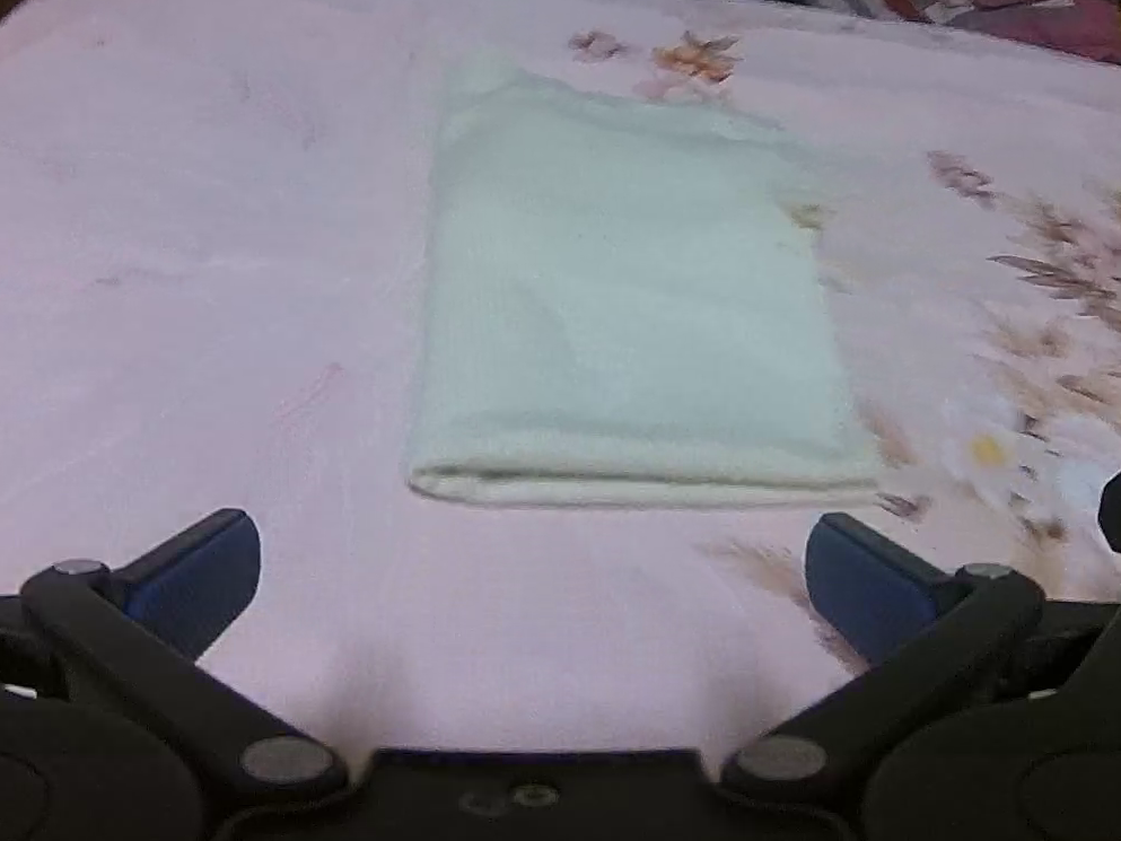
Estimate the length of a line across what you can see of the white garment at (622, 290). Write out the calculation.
Actual size: about 19.1 cm
Opposite edges: (431, 275), (826, 308)
Size in the image = sqrt((826 - 431)^2 + (308 - 275)^2) = 396 px
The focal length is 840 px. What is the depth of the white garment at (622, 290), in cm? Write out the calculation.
Distance = focal length * actual size / size in the image = 840 * 19.1 / 396 = 40.5 cm
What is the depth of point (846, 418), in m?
0.345
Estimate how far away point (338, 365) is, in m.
0.345
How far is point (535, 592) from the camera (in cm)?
27.7
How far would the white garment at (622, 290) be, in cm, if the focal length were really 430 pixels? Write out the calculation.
Distance = focal length * actual size / size in the image = 430 * 19.1 / 396 = 20.7 cm
